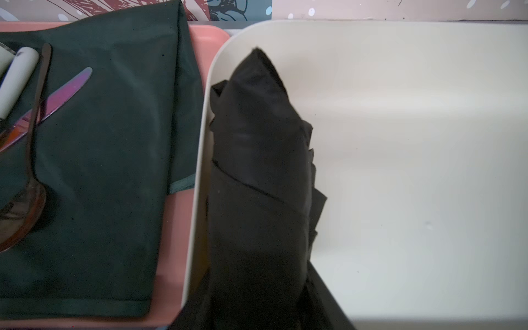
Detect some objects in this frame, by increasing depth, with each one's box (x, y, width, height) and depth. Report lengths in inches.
1. dark green cloth: [0, 1, 203, 318], 6.5 in
2. white plastic tray: [186, 21, 342, 307], 7.3 in
3. pink tray: [0, 22, 229, 306], 8.7 in

